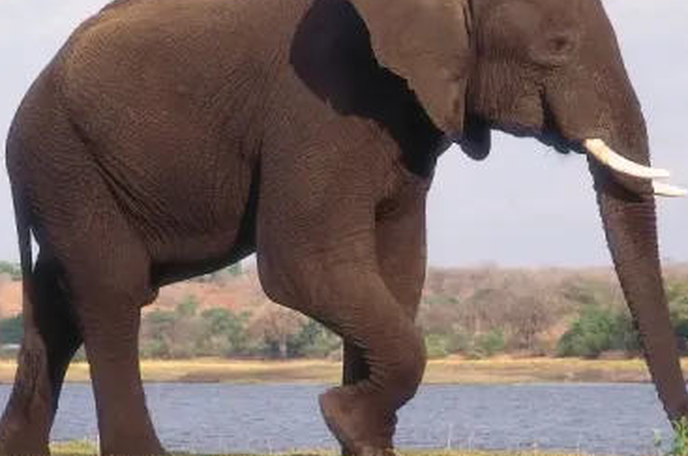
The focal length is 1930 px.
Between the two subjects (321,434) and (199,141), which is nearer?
(199,141)

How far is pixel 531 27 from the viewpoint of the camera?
13974 millimetres

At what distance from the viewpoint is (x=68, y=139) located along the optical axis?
1522cm

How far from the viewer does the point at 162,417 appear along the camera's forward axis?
188 feet

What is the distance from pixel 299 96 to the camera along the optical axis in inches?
554

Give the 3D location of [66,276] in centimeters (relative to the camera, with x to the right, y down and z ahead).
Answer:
(-220, 39, 1527)

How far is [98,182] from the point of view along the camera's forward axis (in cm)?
1513

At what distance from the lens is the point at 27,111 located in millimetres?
15619

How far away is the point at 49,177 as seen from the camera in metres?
15.3

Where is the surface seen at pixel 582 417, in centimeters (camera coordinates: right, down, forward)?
(640, 509, 5207)

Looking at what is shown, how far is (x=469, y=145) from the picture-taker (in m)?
14.6

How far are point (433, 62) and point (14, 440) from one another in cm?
491

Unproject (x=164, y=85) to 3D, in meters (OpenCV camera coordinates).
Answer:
(-1.39, -1.10, 14.87)

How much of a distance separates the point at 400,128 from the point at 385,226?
94cm

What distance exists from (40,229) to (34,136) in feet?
2.50

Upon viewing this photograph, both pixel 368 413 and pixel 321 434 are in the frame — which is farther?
pixel 321 434

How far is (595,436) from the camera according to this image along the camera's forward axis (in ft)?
134

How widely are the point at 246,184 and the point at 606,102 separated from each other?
280 cm

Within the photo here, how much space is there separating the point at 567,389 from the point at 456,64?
65.6 m

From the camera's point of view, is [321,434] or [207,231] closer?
[207,231]

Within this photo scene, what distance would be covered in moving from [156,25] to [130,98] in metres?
0.66
